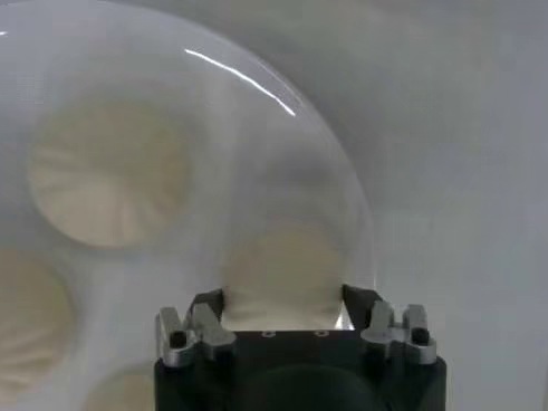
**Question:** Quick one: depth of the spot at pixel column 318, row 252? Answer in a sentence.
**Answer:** As far as I can tell, the spot at pixel column 318, row 252 is 0.23 meters from the camera.

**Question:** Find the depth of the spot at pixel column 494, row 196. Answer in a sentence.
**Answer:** The spot at pixel column 494, row 196 sits 0.29 meters from the camera.

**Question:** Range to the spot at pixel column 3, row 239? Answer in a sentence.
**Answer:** The scene depth at the spot at pixel column 3, row 239 is 0.20 meters.

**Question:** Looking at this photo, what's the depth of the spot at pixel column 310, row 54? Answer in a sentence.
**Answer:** The picture puts the spot at pixel column 310, row 54 at a depth of 0.25 meters.

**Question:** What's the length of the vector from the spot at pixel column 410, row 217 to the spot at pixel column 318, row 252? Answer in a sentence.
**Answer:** In the real scene, the spot at pixel column 410, row 217 and the spot at pixel column 318, row 252 are separated by 0.09 meters, point to point.

